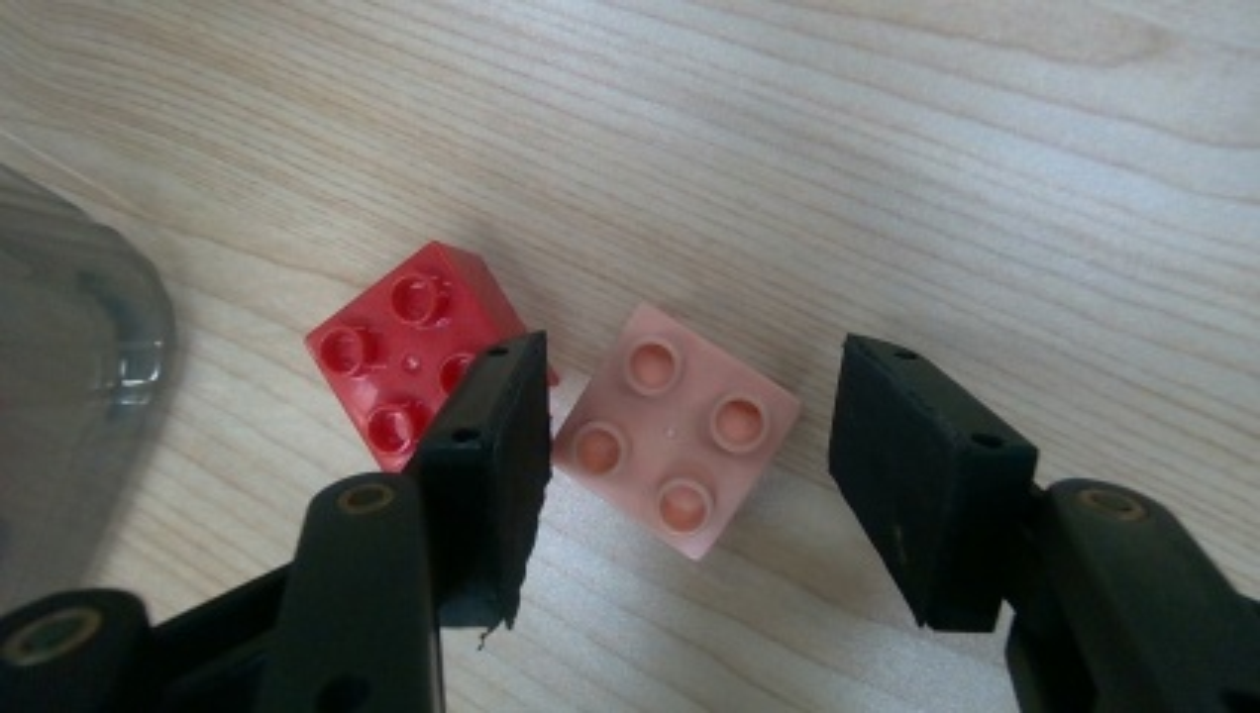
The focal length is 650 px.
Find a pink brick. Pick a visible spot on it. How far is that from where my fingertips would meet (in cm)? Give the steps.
Where the fingertips would meet: at (680, 393), depth ≈ 11.2 cm
Pink brick: at (679, 423), depth ≈ 10.6 cm
Forward = object depth − fingertip depth = 10.6 − 11.2 = -0.6 cm
Right of the fingertips ≈ -0.1 cm
Down from the fingertips ≈ 0.5 cm
Straight-line distance = √(forward² + right² + down²) = √((-0.6)² + (-0.1)² + 0.5²) = 0.8 cm
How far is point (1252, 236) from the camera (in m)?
0.109
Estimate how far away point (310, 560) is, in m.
0.058
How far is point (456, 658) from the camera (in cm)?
13.3
